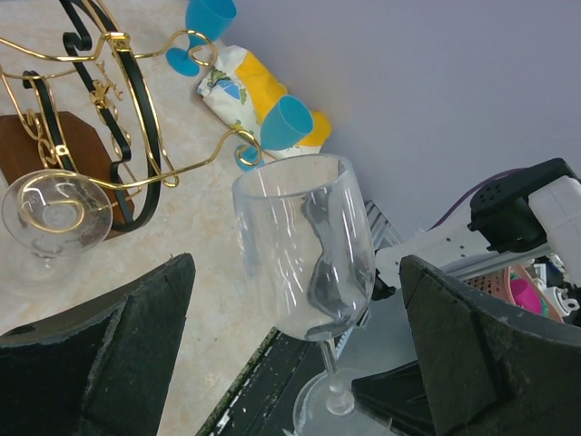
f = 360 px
What distance separates the surface at (x=302, y=302) from the camera?
a: 18 cm
b: 11 cm
a

i need the depth for the surface at (x=313, y=164)
a: 29 cm
b: 19 cm
c: 64 cm
d: 43 cm
b

Could you work out the distance between the surface at (x=413, y=205) and the surface at (x=302, y=302)?
a: 82 cm
b: 46 cm
a

So how far is the surface at (x=220, y=308) from the surface at (x=497, y=93)?
a: 315 cm
b: 146 cm
c: 680 cm
d: 68 cm
d

the depth at the surface at (x=477, y=48)?
a: 35 cm
b: 132 cm
c: 68 cm
d: 256 cm
c

